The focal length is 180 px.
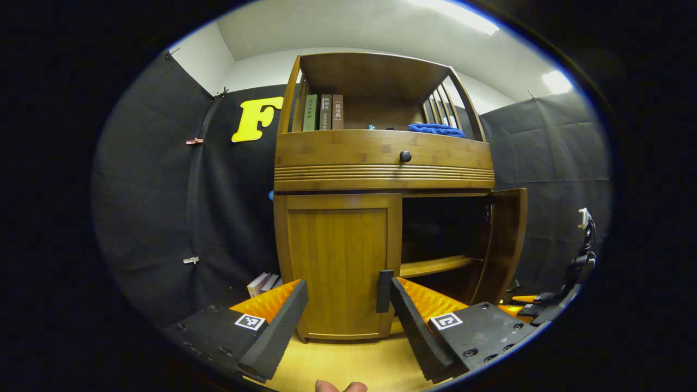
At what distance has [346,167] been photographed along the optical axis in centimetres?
35.3

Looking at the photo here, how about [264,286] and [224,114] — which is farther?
[224,114]

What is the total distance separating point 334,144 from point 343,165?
0.06 m

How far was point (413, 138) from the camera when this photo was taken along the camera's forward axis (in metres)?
0.35

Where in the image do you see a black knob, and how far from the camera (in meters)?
(405, 156), 0.330 meters

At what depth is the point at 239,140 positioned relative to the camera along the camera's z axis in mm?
738

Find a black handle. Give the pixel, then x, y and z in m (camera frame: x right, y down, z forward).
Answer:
(385, 291), at (0.083, 0.233, 0.330)

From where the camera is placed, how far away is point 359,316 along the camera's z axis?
0.36 meters

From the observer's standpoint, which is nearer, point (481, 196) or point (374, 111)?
point (481, 196)

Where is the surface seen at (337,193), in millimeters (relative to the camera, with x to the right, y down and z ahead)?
(-20, -14, 360)

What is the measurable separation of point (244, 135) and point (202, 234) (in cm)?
63.6

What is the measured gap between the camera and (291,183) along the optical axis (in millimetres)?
349

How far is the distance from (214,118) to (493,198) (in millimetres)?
1335

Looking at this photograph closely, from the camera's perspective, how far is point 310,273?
14.11 inches

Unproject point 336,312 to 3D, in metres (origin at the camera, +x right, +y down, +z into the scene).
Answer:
(-0.028, 0.335, 0.364)

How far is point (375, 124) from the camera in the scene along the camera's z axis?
742mm

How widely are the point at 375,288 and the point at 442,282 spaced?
436mm

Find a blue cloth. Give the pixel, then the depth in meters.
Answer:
[435, 128], 0.432 meters

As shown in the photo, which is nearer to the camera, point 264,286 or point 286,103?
point 286,103

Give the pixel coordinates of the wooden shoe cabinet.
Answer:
(381, 163)

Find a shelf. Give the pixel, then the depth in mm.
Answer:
(435, 265), 398 mm

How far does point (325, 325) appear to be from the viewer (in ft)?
1.20
